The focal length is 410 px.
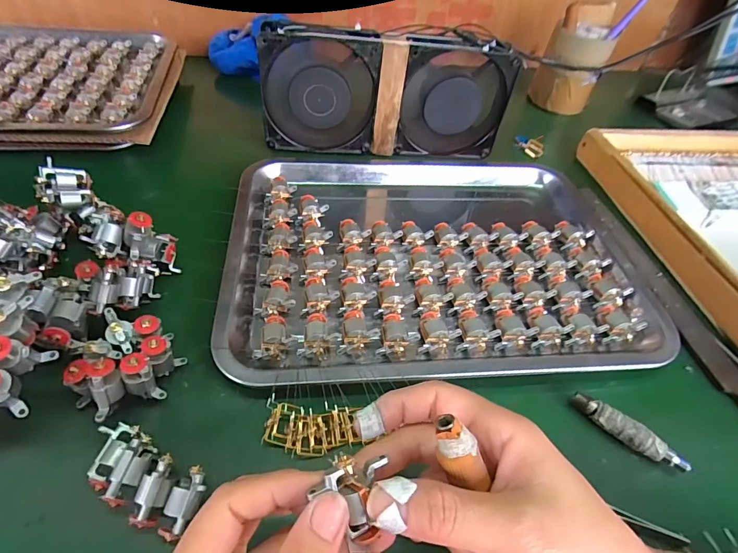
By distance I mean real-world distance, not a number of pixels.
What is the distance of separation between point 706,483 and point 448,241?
0.243 meters

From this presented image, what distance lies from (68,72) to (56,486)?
0.460m

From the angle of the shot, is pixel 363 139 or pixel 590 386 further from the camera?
pixel 363 139

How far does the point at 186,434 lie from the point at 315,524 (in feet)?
0.452

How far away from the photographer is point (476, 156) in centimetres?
49.9

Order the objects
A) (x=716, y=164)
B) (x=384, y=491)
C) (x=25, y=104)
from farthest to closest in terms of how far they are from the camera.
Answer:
(x=716, y=164) → (x=25, y=104) → (x=384, y=491)

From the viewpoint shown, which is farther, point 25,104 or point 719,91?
point 719,91

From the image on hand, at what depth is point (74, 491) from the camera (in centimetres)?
22.6

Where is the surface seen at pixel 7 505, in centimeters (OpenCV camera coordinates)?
(-19.6, 12.4, 22.1)

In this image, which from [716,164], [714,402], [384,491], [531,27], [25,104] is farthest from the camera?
[531,27]

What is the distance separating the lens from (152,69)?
1.630ft

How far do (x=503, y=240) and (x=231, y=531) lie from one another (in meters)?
0.315

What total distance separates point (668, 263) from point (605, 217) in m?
0.075

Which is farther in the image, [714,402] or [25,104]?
[25,104]

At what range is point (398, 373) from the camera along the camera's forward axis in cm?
27.4

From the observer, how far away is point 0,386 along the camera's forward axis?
206mm

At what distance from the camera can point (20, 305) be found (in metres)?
0.223

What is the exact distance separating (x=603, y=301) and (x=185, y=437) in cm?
33.4

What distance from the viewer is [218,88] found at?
61.3cm

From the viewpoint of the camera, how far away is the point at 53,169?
318 mm

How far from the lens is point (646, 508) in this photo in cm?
24.6

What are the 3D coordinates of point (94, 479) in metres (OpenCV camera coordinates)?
(-0.150, 0.111, 0.224)

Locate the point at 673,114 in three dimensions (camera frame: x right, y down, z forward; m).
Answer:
(0.473, -0.253, 0.637)
